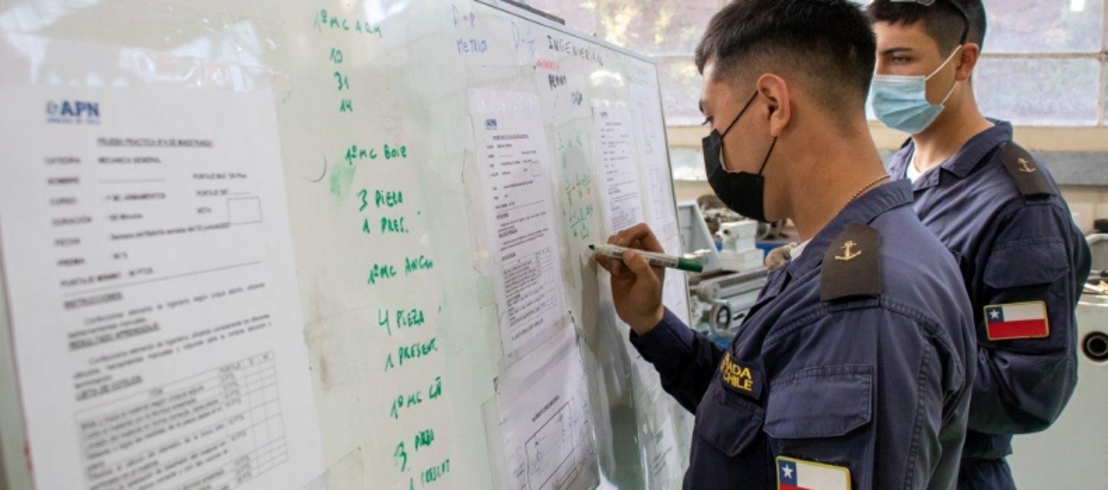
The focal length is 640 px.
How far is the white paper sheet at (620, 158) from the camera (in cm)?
152.3
